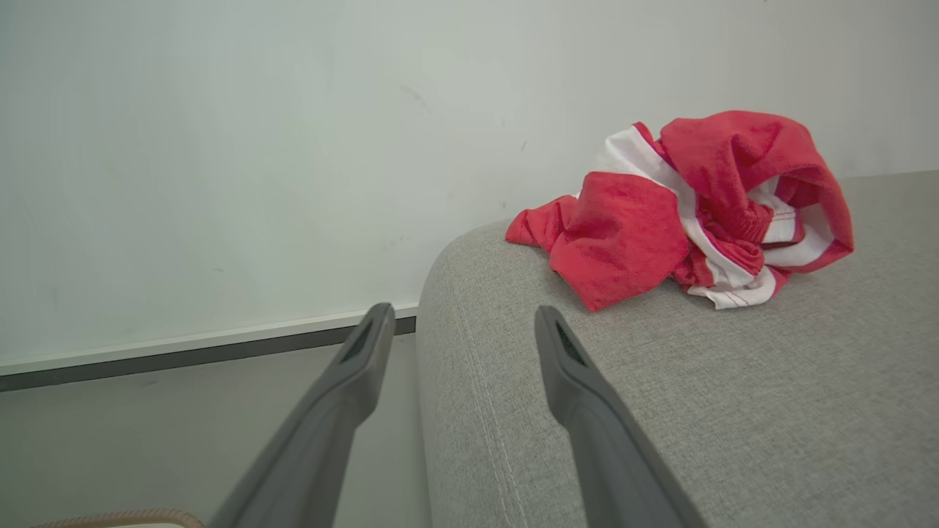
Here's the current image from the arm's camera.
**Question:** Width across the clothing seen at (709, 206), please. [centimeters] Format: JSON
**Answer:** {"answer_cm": 10.4}

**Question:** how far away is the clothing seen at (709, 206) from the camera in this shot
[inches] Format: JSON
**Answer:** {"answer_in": 7.9}

